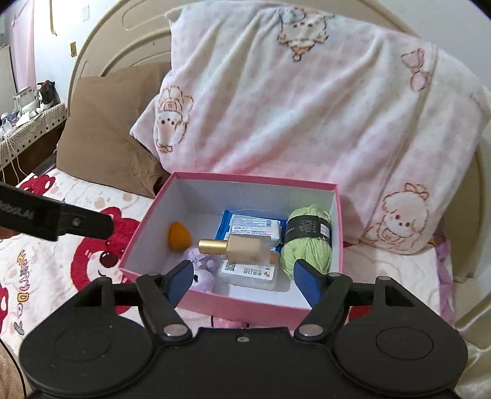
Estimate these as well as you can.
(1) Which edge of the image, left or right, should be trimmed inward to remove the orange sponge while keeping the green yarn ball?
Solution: left
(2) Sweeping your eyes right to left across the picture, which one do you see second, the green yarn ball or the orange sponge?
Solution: the orange sponge
